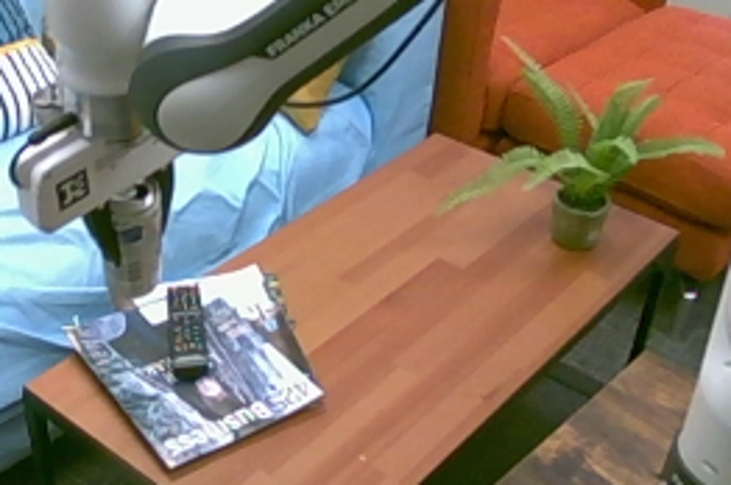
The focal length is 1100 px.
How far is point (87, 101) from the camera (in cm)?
86.1
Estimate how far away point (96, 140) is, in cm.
90.0
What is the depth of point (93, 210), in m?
0.96
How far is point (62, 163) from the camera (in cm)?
88.7
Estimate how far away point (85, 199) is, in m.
0.93
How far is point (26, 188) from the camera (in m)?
0.90
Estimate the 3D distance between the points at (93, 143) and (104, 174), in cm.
3.9
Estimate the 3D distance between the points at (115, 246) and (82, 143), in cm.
14.5
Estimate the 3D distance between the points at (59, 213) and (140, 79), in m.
0.20
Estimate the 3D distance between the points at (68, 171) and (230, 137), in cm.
19.0
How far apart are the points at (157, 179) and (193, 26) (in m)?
0.26
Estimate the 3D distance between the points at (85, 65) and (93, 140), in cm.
7.8
